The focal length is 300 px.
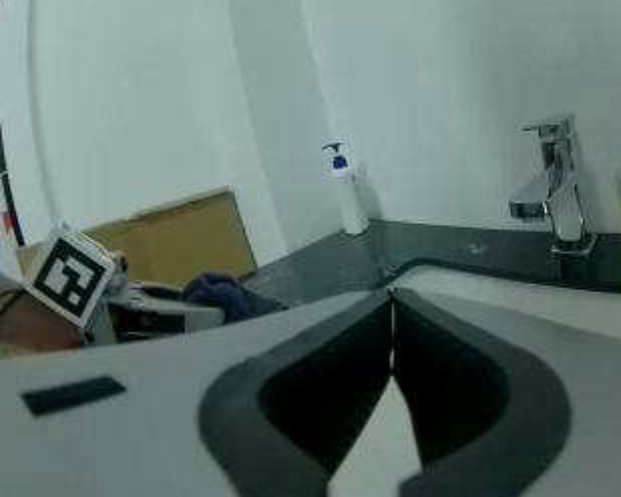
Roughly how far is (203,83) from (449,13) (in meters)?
0.766

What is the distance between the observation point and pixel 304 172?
71.5cm

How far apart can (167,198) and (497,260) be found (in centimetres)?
90.3

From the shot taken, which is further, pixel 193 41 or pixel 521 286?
pixel 193 41

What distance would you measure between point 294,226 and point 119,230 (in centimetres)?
51.6

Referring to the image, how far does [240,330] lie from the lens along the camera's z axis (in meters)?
0.092

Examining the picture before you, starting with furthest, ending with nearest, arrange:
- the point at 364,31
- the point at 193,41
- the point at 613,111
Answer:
the point at 193,41 → the point at 364,31 → the point at 613,111

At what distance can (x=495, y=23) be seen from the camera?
286mm

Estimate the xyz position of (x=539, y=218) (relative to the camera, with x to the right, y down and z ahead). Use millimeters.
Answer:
(199, -14, 221)

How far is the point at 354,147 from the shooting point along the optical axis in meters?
0.675

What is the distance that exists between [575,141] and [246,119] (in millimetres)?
637

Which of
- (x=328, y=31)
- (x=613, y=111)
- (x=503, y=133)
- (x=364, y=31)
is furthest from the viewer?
(x=328, y=31)

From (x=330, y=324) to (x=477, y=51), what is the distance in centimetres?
45.1

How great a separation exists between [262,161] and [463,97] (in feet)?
1.473

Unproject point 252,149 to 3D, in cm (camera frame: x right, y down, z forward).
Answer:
(-14.0, -21.8, 68.6)

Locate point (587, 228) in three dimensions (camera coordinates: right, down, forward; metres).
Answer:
(0.372, 0.001, 0.315)

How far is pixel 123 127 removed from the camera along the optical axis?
83.2 cm

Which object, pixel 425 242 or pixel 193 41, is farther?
pixel 193 41

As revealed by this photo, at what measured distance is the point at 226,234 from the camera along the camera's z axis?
0.992 m

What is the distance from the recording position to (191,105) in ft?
2.909

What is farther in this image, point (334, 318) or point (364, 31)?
point (364, 31)

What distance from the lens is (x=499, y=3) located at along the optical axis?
0.265 meters

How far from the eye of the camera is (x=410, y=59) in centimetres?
43.6
